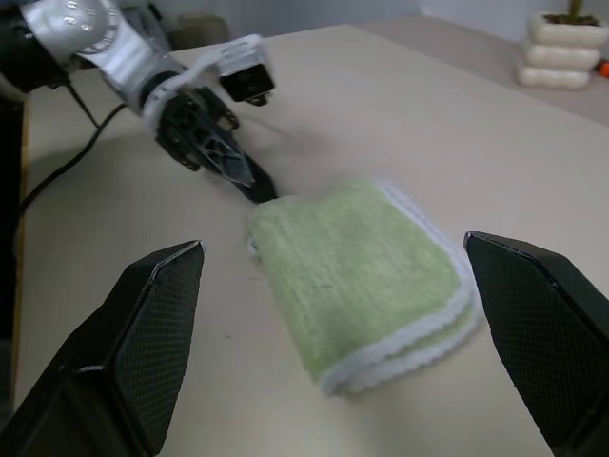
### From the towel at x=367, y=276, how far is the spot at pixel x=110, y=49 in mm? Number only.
271

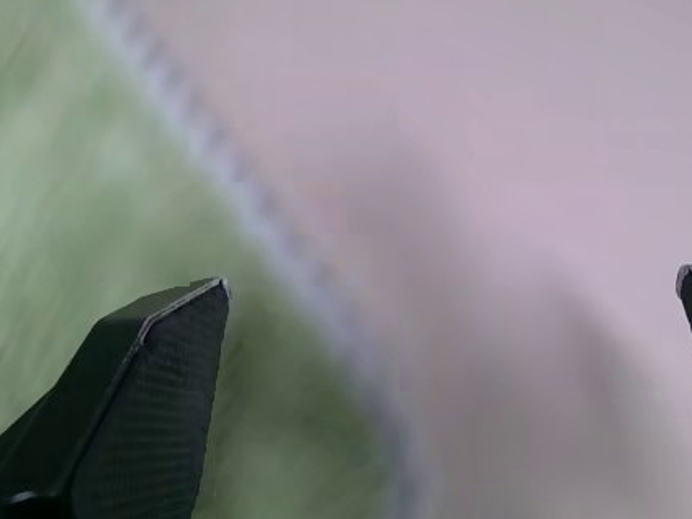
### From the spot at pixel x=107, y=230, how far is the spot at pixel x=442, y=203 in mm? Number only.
84

